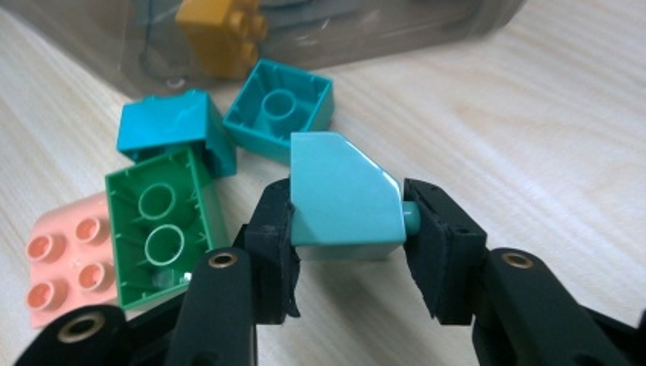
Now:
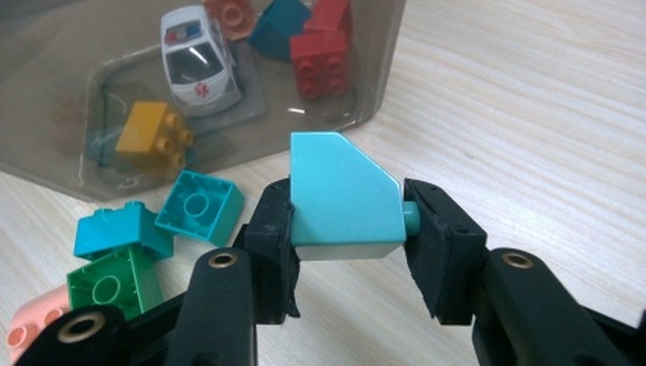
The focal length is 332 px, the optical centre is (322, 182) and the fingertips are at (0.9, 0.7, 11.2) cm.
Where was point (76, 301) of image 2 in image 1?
[118, 212]
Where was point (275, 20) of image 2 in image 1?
out of view
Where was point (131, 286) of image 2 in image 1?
[190, 199]
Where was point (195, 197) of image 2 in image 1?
[278, 95]
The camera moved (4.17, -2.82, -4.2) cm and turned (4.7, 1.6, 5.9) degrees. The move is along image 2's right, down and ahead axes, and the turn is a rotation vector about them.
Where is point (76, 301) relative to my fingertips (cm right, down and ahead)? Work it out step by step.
Match in image 1: (118, 212)
Lens distortion: small
With the camera's turn undone = (118, 212) rotated by (-4.7, -1.6, -5.9) degrees = (108, 263)
Parallax in y = 263 − 301 = -38 px
Pixels from centre = 263 − 182 = 81 px
Depth = (focal length × move down − pixels from centre × move ahead) / parallax = (332 × (-2.82) − 81 × (-4.2)) / (-38) = (-936.24 − (-340.2)) / (-38) = -596.04 / (-38) = 15.7 cm
Right of the camera = (x − centre x) × depth / focal length = (76 − 322) × 15.7 / 332 = -11.6 cm
Down from the camera = (y − centre y) × depth / focal length = (301 − 182) × 15.7 / 332 = 5.6 cm
Offset = (right, down, depth) − fingertips = (-11.6, 5.6, 15.7) − (0.9, 0.7, 11.2) = (-12.5, 4.9, 4.5) cm
Would the fingertips close on that exact spot? no
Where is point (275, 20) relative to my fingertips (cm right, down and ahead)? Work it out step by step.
Match in image 1: out of view, so can't triangulate
Depth by eye ≈ 11.8 cm
Right of the camera = (x − centre x) × depth / focal length = (275 − 322) × 11.8 / 332 = -1.7 cm
Down from the camera = (y − centre y) × depth / focal length = (20 − 182) × 11.8 / 332 = -5.8 cm
Offset = (right, down, depth) − fingertips = (-1.7, -5.8, 11.8) − (0.9, 0.7, 11.2) = (-2.6, -6.5, 0.6) cm
Would the fingertips close on that exact spot? no
